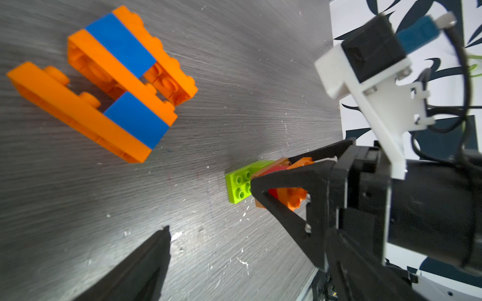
- I'm wondering whether the blue block @ (108,29) is less wide than 4 centimetres.
- yes
- what depth is the orange-and-blue lego assembly @ (114,52) at
A rough figure will do.
- 10 centimetres
- the depth at the blue block @ (108,29)? A rough figure will do.
- 10 centimetres
